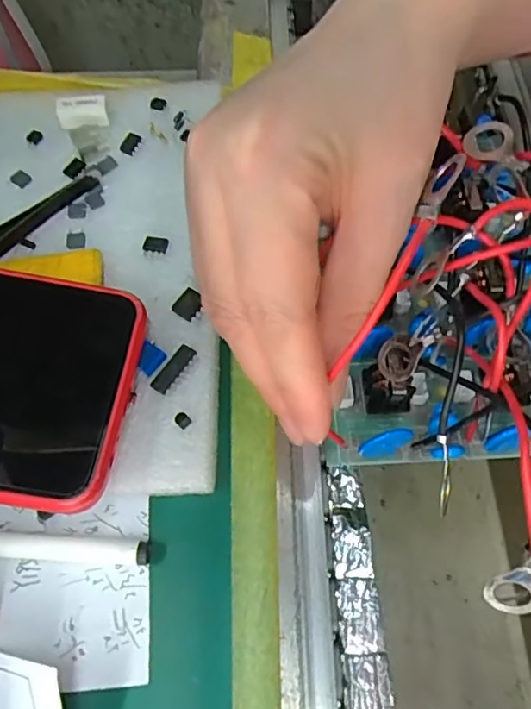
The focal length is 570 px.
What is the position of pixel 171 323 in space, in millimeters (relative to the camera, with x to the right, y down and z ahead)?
(-35, -11, 208)

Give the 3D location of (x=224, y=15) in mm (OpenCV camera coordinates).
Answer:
(-22, -180, 300)

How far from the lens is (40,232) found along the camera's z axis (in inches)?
9.03

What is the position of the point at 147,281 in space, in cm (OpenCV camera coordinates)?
(-4.5, -2.8, 21.9)

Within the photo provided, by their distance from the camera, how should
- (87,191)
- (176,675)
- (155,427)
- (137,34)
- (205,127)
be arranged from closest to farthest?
(205,127) → (176,675) → (155,427) → (87,191) → (137,34)

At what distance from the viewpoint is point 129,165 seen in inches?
9.60

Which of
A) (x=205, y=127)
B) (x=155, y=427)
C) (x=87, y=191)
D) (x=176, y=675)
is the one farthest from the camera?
(x=87, y=191)

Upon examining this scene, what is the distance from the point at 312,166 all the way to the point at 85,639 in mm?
154

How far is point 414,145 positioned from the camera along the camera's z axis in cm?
15.1

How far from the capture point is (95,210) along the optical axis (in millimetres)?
234

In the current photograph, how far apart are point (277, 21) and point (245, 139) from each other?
221mm

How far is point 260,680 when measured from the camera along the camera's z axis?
16.3 centimetres

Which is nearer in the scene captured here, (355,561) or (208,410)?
(208,410)

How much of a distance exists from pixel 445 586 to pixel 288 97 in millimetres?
250

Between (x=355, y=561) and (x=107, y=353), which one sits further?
(x=355, y=561)

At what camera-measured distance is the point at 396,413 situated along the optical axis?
0.21 meters

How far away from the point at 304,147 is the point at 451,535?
0.772ft

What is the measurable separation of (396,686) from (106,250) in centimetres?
23.7

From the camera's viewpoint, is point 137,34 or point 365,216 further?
point 137,34

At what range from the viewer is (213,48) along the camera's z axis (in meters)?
0.29

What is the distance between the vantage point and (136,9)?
0.50 m

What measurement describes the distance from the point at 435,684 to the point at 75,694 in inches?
7.03

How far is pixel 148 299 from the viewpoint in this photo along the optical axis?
0.22 m
